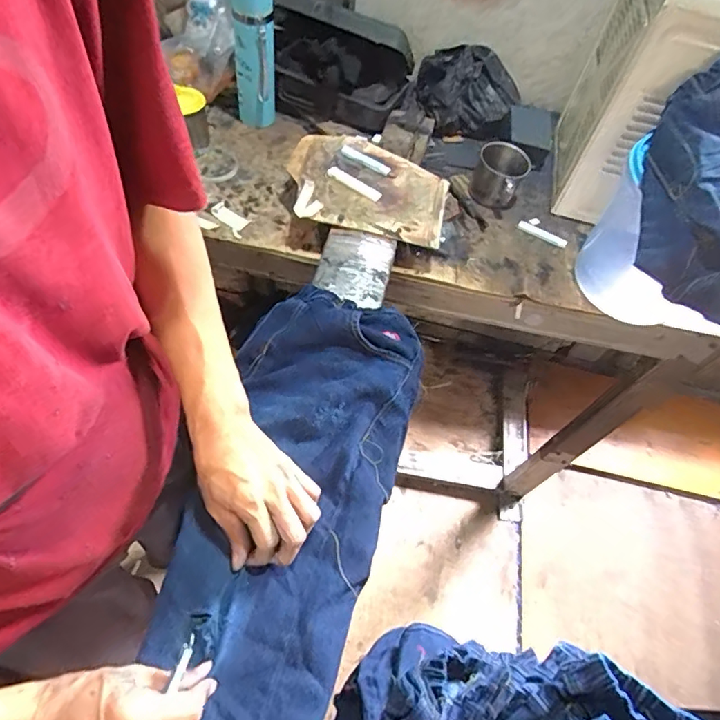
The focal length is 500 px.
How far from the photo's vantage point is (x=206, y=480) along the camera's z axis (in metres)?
0.46

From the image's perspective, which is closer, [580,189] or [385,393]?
[385,393]

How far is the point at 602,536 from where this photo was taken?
1433 mm

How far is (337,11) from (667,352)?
29.88 inches

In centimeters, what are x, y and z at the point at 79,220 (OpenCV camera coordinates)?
(-15.4, -7.6, 27.4)

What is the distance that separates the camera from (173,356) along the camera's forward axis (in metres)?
0.46

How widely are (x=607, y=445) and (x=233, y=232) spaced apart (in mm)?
1339

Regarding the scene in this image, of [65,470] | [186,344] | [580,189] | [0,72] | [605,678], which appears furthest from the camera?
[580,189]

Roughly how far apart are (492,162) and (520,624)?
1136 mm

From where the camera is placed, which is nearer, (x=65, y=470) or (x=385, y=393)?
(x=65, y=470)

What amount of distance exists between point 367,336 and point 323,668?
0.33m

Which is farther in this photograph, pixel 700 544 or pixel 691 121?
pixel 700 544

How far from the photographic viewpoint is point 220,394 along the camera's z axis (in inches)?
18.88

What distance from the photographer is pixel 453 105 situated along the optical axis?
904 millimetres

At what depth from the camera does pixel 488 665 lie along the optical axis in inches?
29.72

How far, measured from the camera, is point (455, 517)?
1425 mm

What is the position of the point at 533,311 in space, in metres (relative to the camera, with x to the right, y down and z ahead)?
(0.273, -0.077, 0.787)

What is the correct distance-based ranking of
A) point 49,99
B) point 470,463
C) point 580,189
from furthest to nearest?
1. point 470,463
2. point 580,189
3. point 49,99

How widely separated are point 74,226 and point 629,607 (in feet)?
5.14

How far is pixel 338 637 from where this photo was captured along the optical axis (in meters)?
0.46

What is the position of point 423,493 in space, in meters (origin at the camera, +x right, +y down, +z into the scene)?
(0.187, 0.389, 1.466)

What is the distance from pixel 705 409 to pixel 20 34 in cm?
190.2

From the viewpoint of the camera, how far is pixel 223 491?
44.4cm
